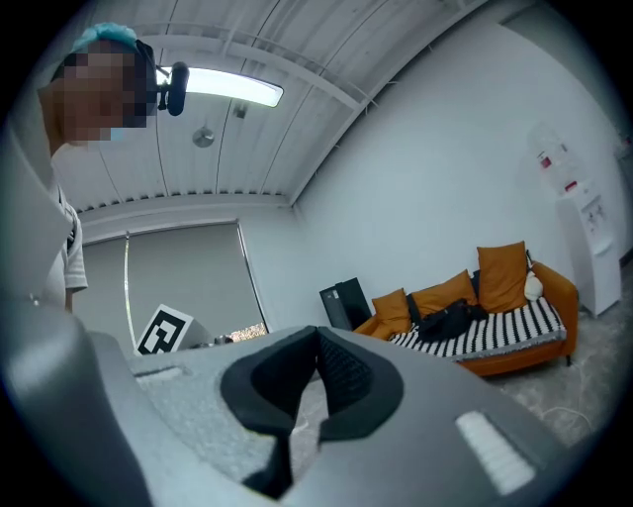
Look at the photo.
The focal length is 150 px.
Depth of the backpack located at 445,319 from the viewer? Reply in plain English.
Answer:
The depth is 0.85 m.
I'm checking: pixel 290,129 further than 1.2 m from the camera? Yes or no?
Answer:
yes
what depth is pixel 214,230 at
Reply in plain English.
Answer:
2.02 m, roughly.
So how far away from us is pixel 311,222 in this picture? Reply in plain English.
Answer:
Estimated at 2.60 m.
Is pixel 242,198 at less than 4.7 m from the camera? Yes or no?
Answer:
yes
